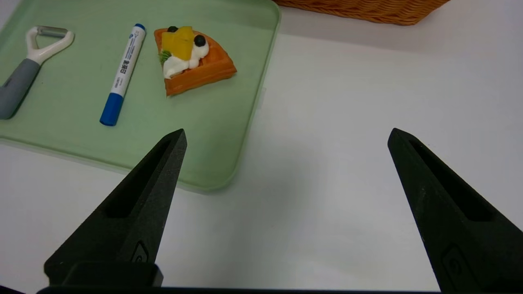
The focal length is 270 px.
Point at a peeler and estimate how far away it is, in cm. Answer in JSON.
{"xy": [17, 85], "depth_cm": 33.1}
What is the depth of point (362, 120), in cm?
30.4
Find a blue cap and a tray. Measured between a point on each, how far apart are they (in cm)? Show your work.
Blue cap: at (115, 100), depth ~ 31.7 cm
Tray: at (55, 125), depth ~ 32.8 cm
Offset across the image ~ 8.7 cm
Depth offset = 32.8 - 31.7 = 1.1 cm
Total distance = sqrt(offset across the image**2 + depth offset**2) = sqrt(8.7**2 + 1.1**2) = 8.8 cm
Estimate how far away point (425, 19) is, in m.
0.340
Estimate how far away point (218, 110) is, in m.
0.318
